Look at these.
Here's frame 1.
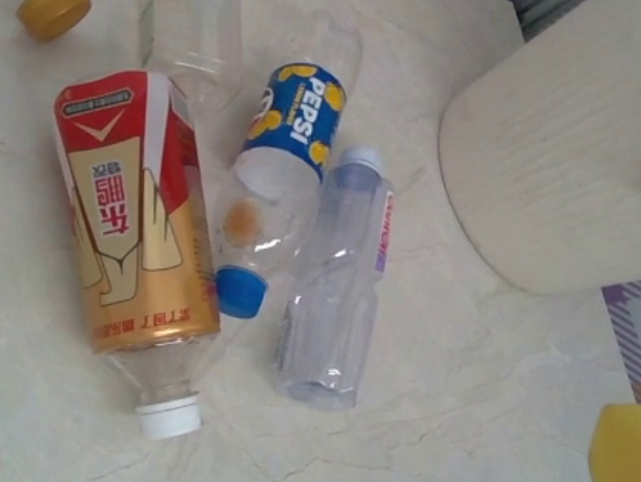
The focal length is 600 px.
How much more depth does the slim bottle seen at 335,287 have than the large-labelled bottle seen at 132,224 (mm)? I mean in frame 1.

81

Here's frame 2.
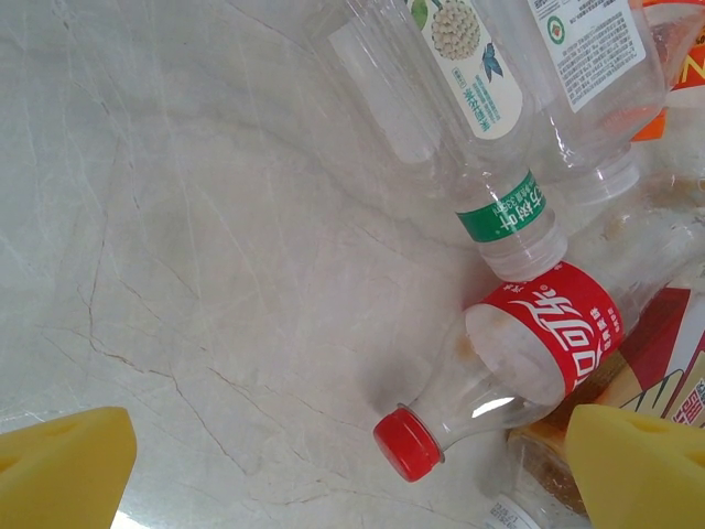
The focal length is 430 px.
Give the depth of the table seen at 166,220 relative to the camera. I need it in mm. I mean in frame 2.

184

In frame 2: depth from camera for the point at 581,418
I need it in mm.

88

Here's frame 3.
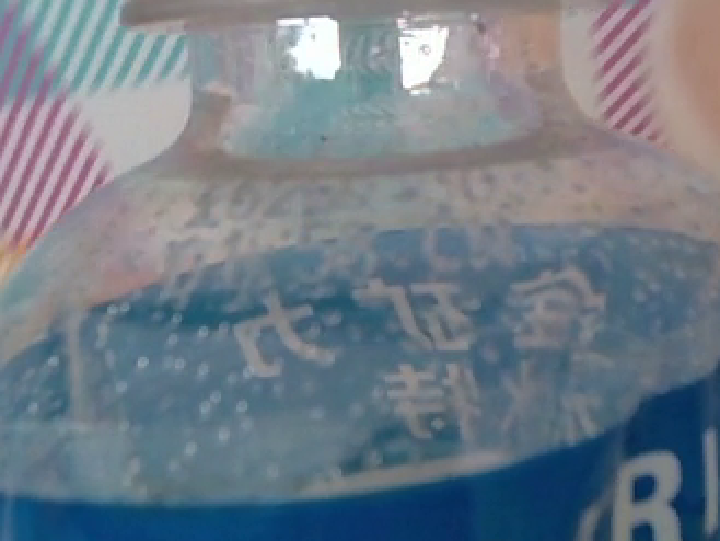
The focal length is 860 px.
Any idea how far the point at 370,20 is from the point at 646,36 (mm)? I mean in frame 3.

342

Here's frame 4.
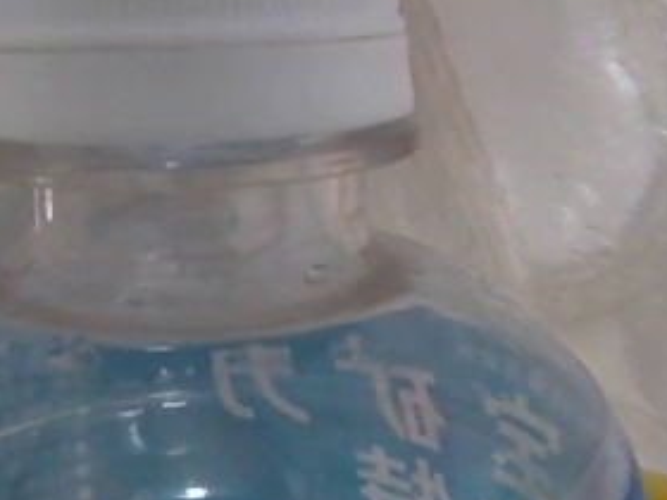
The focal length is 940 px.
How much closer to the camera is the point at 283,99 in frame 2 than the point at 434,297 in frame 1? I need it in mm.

291

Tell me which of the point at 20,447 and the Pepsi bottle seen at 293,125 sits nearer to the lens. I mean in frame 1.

point at 20,447

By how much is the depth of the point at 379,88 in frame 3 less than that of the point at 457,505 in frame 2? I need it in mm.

184

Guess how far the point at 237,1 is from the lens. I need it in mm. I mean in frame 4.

67

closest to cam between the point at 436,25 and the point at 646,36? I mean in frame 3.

point at 436,25

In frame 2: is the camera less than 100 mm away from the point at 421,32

no

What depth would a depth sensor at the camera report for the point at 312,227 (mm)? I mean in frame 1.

378

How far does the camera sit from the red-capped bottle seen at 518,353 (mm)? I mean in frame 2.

195

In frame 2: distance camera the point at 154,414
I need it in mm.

186

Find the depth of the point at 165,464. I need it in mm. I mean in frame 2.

189

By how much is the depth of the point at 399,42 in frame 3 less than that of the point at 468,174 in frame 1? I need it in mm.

449

